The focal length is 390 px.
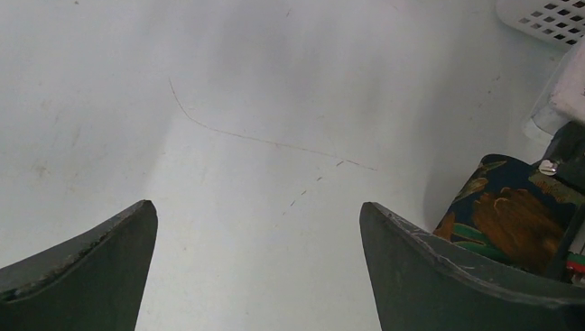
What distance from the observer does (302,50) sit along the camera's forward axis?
303 millimetres

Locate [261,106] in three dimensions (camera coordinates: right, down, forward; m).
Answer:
(-0.024, -0.043, 0.286)

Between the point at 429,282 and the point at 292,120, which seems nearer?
the point at 429,282

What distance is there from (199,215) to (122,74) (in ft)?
0.384

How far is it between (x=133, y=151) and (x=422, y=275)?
0.220 metres

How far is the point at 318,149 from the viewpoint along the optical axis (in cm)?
28.7

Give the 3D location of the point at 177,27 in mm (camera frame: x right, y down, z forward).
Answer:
(-88, -105, 288)

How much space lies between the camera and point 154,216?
150mm

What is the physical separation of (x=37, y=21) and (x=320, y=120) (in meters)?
0.221

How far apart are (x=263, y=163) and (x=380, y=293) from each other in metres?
0.163

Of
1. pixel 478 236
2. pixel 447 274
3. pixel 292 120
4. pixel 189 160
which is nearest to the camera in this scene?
pixel 447 274

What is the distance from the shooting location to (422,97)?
0.313 metres

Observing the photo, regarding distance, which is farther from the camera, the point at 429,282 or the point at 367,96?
the point at 367,96

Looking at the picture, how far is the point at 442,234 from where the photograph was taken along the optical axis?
0.259m

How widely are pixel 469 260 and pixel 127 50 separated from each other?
267mm

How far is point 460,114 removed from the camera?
1.038ft

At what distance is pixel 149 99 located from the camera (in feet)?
0.888

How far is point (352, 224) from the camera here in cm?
27.9

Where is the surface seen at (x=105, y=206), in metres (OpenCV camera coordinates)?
(-0.125, 0.028, 0.248)

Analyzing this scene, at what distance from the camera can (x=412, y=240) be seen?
0.345 ft

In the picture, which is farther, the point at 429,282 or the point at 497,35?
the point at 497,35

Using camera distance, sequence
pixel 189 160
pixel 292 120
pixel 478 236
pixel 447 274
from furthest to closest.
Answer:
pixel 292 120, pixel 189 160, pixel 478 236, pixel 447 274

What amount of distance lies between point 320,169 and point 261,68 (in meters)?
0.089
